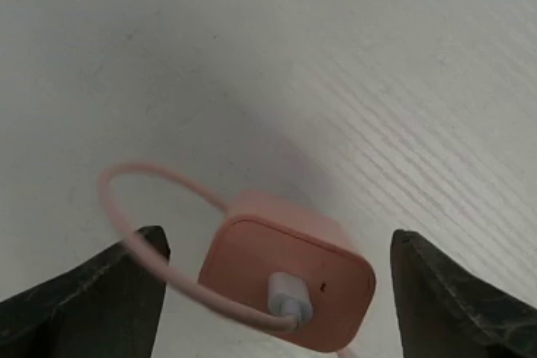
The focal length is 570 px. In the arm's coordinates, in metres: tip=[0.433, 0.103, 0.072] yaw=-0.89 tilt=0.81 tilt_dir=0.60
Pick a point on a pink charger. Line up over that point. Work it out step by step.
Pink charger: at (294, 278)
Going straight down, the gripper lands at: (277, 242)
Offset right in the picture: about 0.003 m
Offset up in the picture: about -0.005 m
Picture right, in the arm's axes = (cos(yaw), sin(yaw)) = (cos(-0.89), sin(-0.89)) = (0.629, -0.777)
Picture up, in the arm's axes = (-sin(yaw), cos(yaw)) = (0.777, 0.629)
Move = offset right * picture right + offset up * picture up = 0.003 * (0.629, -0.777) + (-0.005) * (0.777, 0.629) = (-0.002, -0.005) m
New position = tip + move = (0.433, 0.103) + (-0.002, -0.005) = (0.431, 0.098) m
Length of the move = sqrt((-0.002)^2 + (-0.005)^2) = 0.005 m
Already lined up (within 0.02 m)? 0.005 < 0.02, so yes
